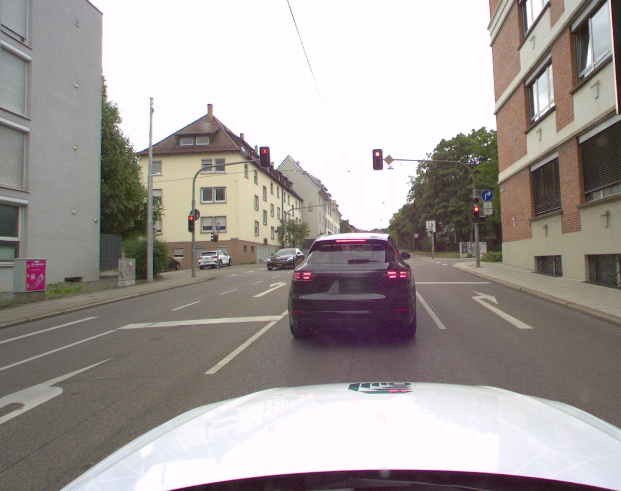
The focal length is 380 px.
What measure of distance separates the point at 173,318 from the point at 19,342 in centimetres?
246

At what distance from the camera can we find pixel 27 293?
12.8 metres

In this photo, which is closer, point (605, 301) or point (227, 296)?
point (605, 301)

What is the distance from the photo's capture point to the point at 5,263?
15.6 meters

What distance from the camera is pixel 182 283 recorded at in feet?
58.4

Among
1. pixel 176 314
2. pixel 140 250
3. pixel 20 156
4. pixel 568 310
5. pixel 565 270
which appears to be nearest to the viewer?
pixel 568 310

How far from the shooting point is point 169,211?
40.6m

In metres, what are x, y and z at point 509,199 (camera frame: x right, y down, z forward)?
(9.70, -2.20, 17.23)

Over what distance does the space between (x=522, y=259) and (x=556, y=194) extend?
3.89 meters

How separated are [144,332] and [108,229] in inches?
638

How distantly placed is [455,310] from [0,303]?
1257 centimetres

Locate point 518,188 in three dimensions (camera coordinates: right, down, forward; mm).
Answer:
(9457, -2566, 16011)

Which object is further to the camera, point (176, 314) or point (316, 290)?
point (176, 314)

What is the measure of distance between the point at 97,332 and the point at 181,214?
110 ft

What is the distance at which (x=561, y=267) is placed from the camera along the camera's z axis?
12370 millimetres

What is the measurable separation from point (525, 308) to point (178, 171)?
37992 mm

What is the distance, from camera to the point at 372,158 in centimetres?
1896

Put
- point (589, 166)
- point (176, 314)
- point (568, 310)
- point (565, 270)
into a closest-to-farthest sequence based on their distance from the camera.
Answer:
point (568, 310), point (176, 314), point (589, 166), point (565, 270)

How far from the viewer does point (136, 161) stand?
75.5 feet

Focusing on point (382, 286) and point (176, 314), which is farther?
point (176, 314)

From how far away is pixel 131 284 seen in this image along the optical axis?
678 inches

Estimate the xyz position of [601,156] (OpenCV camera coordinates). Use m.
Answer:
(8.43, -2.54, 9.78)

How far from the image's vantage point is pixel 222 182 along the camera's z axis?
3974 centimetres
